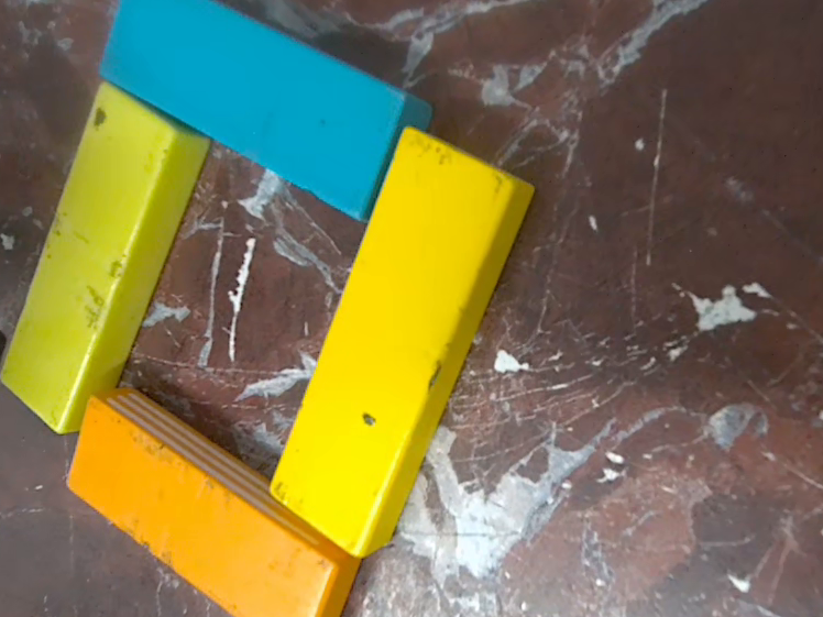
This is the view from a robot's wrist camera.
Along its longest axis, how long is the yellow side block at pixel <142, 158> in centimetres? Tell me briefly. Best guess, 8.8 centimetres.
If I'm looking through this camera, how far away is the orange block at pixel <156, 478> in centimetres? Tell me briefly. Around 19.8 centimetres.
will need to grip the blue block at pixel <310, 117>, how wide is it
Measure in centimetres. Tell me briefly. About 2.9 centimetres.
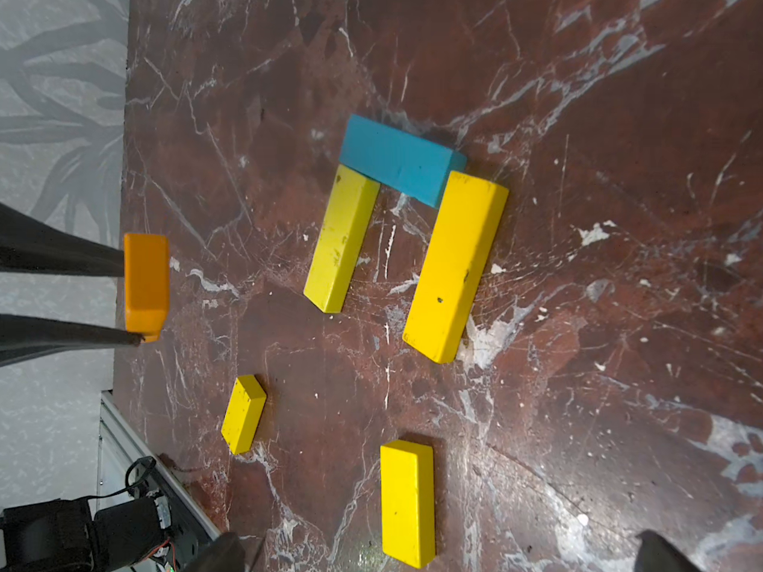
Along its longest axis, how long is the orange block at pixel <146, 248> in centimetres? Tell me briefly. Best guess, 4.0 centimetres.
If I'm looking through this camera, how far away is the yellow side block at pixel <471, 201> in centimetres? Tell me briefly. Around 20.3 centimetres.
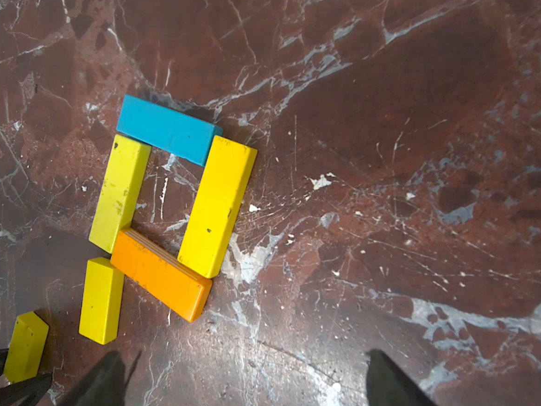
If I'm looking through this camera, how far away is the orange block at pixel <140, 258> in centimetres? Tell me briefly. Around 24.6 centimetres.
